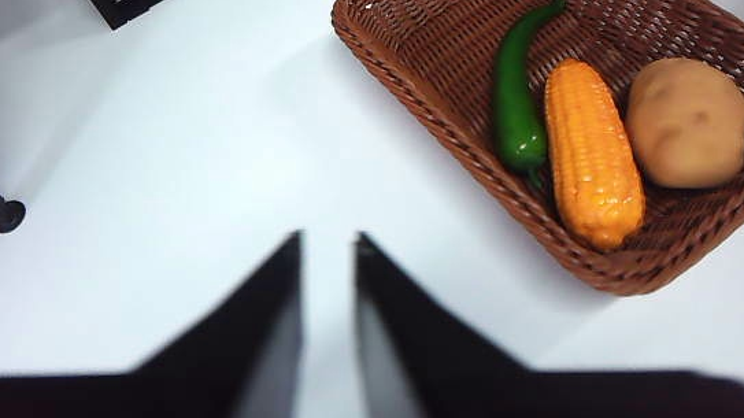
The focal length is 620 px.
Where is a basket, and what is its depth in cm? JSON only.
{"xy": [469, 4], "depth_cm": 51.7}
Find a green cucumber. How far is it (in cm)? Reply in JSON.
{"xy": [511, 92], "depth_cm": 42.7}
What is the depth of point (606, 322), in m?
0.376
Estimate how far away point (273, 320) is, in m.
0.092
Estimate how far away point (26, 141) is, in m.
0.556
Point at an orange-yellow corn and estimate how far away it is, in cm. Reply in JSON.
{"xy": [592, 152], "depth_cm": 37.3}
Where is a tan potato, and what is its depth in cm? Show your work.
Position in the image: (685, 121)
Endpoints: (678, 188), (694, 61)
Span in pixels = sqrt((694 - 678)^2 + (188 - 61)^2) = 128 px
Actual span ≈ 8.0 cm
Depth = focal length * actual span / span in pixels = 620 * 8.0 / 128 = 38.8 cm
